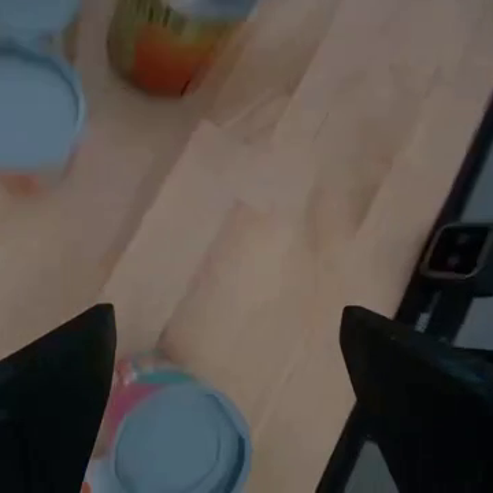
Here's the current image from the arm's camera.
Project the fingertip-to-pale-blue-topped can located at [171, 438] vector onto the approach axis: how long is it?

About 6.0 centimeters.

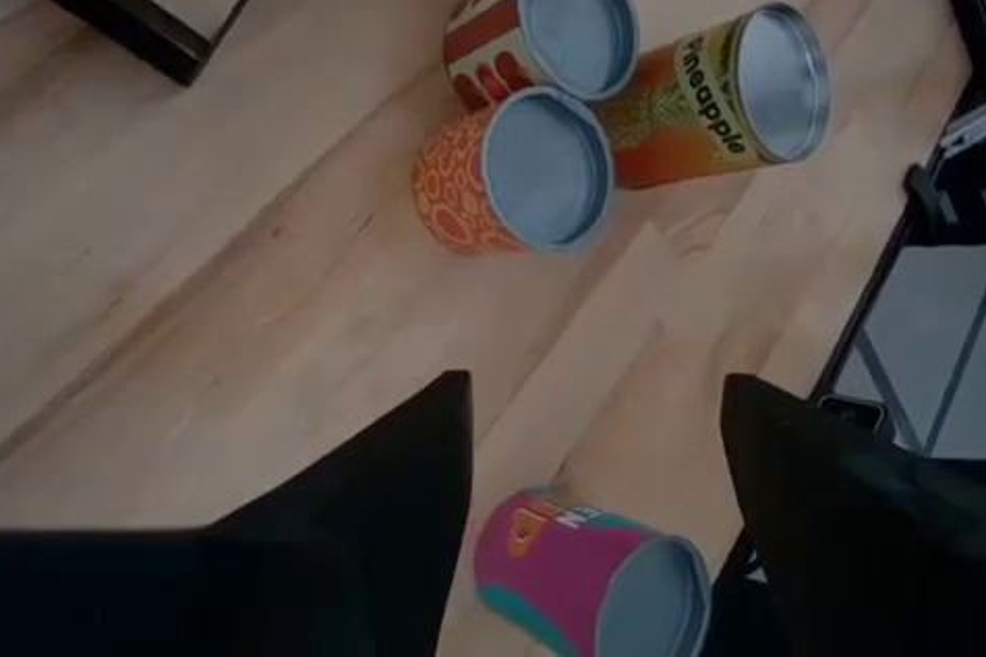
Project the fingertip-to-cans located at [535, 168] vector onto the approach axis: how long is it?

About 16.9 centimeters.

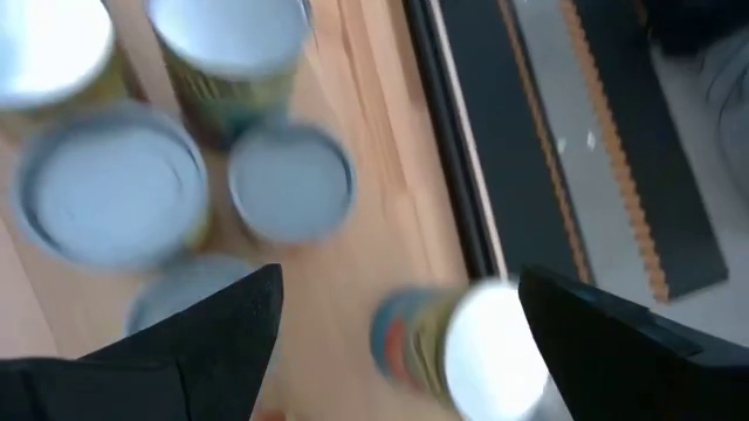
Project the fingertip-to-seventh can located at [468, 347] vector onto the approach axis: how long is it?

About 5.2 centimeters.

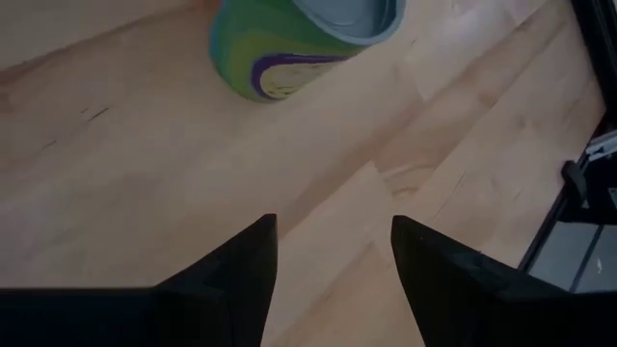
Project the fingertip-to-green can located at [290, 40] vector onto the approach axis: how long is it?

About 3.3 centimeters.

